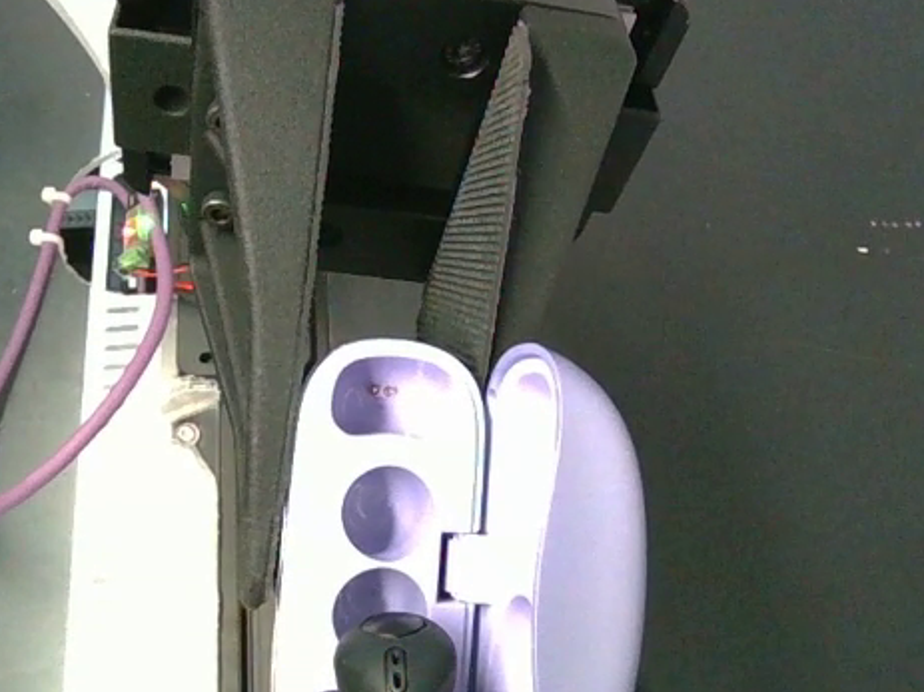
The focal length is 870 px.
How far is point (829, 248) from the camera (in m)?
0.495
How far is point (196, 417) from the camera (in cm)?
44.2
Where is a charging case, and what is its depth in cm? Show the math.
Pixel: (465, 505)
Edge pixels: (281, 564), (643, 594)
Span in the image = √((643 − 281)² + (594 − 564)²) = 363 px
Actual span ≈ 4.9 cm
Distance from the camera = focal length × actual span ÷ span in the image = 870 × 4.9 ÷ 363 = 11.7 cm
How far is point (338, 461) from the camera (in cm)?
12.3
